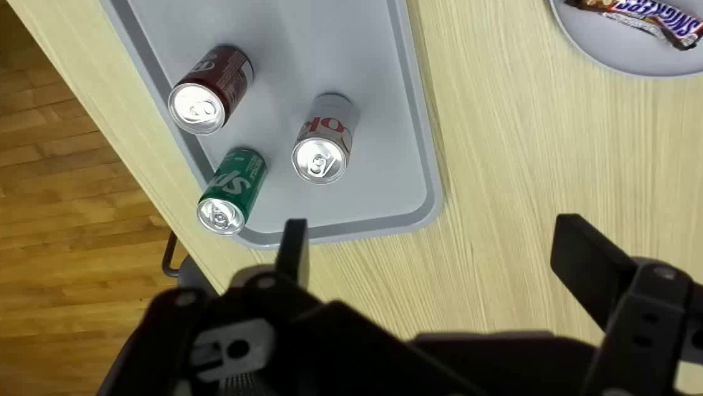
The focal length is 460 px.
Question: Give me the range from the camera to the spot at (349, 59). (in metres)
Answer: roughly 0.488 m

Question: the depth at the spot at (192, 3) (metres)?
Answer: roughly 0.469 m

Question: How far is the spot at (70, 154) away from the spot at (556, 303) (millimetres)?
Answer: roughly 1544 mm

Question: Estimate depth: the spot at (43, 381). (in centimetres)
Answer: roughly 248.1 cm

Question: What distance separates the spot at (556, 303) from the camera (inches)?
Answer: roughly 26.8 in

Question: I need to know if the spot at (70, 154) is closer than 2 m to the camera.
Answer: yes

